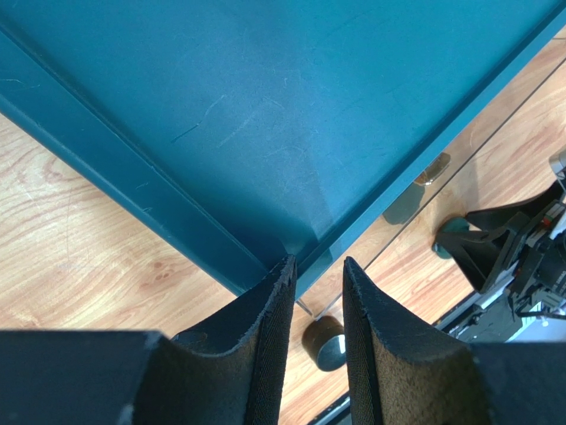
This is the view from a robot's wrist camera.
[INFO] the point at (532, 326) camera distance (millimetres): 597
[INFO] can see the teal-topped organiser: yes
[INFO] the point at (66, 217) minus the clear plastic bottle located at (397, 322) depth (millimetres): not visible
